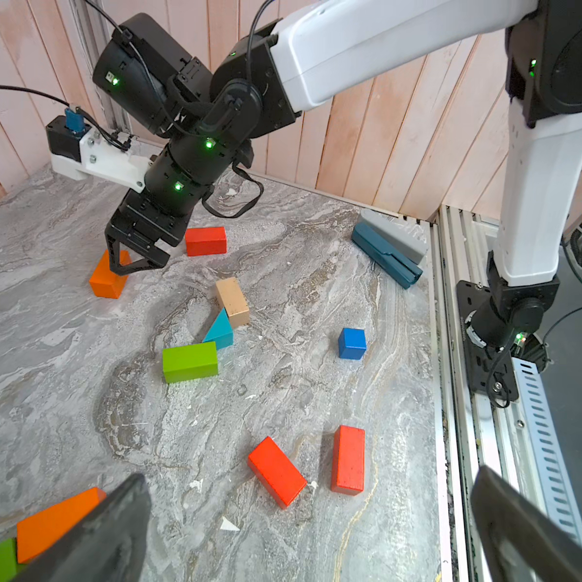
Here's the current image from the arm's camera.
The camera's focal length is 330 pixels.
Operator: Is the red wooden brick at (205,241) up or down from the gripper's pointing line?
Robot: down
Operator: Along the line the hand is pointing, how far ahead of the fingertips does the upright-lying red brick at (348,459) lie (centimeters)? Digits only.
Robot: 17.3
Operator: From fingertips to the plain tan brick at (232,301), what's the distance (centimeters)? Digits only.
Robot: 36.0
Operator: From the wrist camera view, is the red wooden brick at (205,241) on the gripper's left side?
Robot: yes
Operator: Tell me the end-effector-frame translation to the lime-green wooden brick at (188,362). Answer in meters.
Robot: left by 0.139, down by 0.143, forward by 0.240
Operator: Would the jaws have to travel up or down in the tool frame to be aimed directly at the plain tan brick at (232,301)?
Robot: down
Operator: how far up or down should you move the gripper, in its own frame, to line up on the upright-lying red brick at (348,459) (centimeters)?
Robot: down by 21.2
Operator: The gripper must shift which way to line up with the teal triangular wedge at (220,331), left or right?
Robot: left
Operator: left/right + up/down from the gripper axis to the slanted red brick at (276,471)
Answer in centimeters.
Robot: left by 3.4, down by 20.6
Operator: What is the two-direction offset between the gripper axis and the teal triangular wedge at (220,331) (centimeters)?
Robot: left by 11.2, down by 13.1
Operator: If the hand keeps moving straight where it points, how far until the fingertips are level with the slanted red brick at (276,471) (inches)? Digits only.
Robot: 6.1
